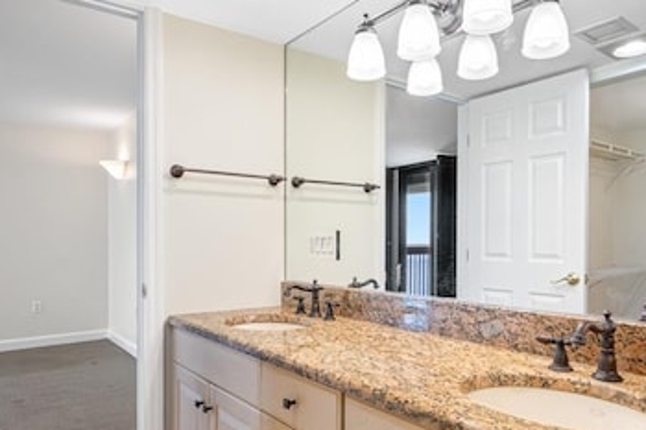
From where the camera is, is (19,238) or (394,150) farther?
(19,238)

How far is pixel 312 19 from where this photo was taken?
2282 millimetres

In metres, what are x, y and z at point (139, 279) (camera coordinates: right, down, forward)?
(-0.79, 0.28, 2.18)

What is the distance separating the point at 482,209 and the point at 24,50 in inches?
118

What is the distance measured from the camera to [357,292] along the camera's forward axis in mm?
2145

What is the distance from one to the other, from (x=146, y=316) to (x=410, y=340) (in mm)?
1152

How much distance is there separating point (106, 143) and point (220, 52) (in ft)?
12.0

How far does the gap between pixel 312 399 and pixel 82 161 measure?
4.97m

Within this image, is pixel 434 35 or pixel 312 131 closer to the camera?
pixel 434 35

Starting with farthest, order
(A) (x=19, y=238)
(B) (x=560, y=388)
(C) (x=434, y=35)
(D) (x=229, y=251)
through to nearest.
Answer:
1. (A) (x=19, y=238)
2. (D) (x=229, y=251)
3. (C) (x=434, y=35)
4. (B) (x=560, y=388)

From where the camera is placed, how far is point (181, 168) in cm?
219

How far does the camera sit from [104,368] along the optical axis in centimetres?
435

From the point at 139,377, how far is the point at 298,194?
1.10 metres

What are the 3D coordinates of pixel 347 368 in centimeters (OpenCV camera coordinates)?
(7, 39, 125)

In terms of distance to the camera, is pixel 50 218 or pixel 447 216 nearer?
pixel 447 216

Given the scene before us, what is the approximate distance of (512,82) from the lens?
5.29 ft

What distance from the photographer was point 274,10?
7.22ft

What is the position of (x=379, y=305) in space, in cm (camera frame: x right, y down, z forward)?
(23, 37, 201)

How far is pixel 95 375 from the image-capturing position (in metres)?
4.14

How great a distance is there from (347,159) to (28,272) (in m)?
4.22

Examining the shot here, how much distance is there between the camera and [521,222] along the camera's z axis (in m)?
1.56

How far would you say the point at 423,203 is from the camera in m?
1.91

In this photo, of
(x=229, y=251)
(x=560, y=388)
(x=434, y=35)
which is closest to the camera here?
(x=560, y=388)
